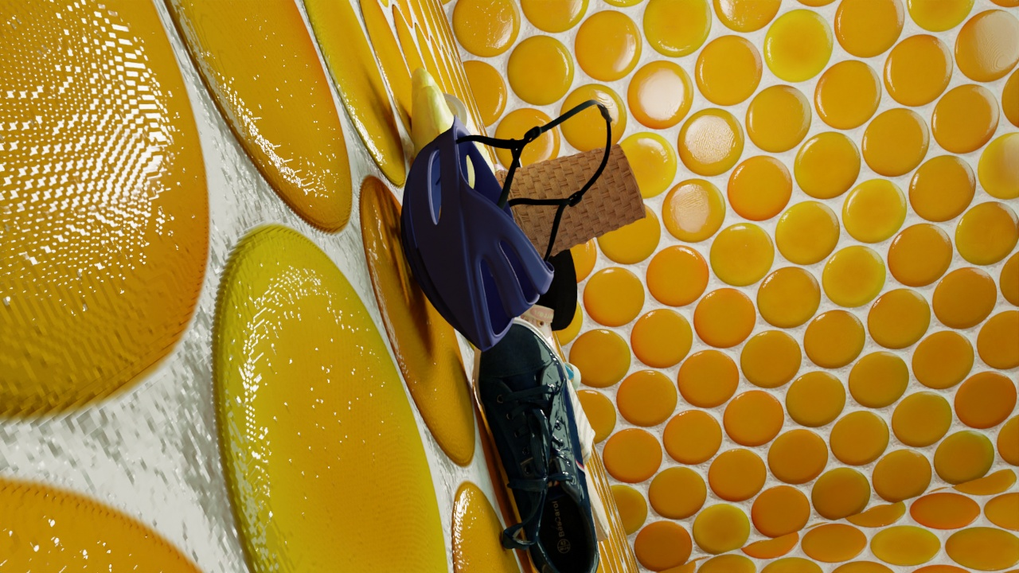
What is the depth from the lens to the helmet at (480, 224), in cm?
68.6
